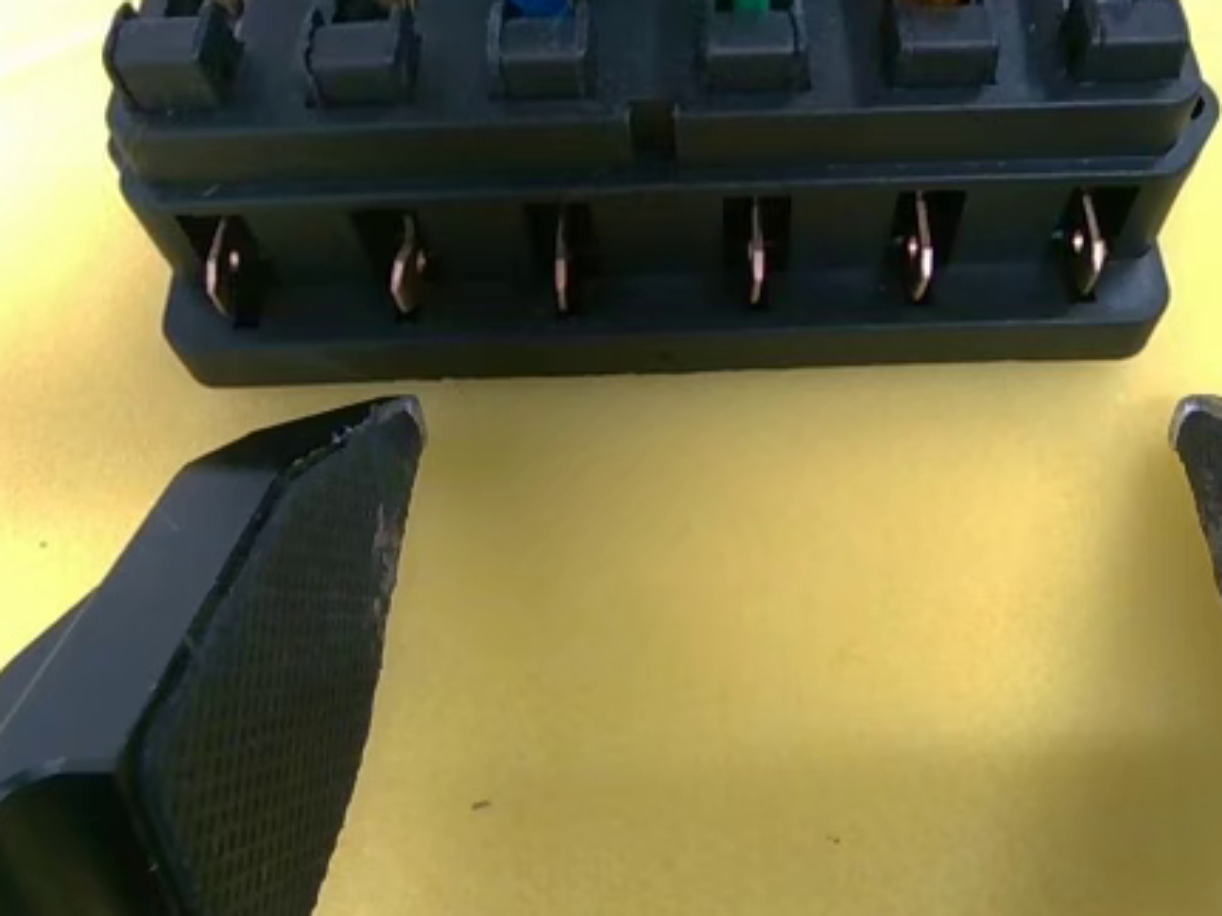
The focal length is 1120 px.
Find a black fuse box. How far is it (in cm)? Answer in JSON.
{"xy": [392, 177], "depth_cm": 9.5}
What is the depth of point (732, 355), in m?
0.107
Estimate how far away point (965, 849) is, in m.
0.088
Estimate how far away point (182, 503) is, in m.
0.072
